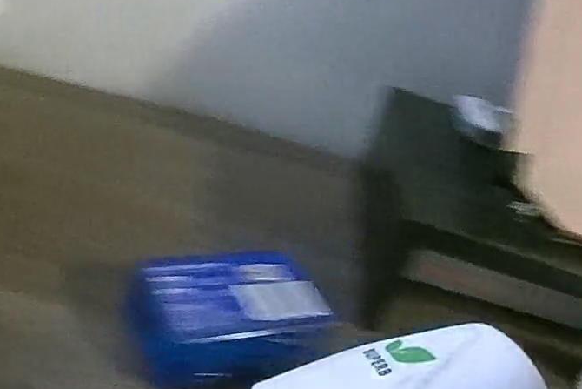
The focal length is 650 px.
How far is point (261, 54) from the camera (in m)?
0.492
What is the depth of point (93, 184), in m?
0.394
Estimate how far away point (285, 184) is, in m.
0.468
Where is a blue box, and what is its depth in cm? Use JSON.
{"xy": [215, 317], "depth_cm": 28.7}
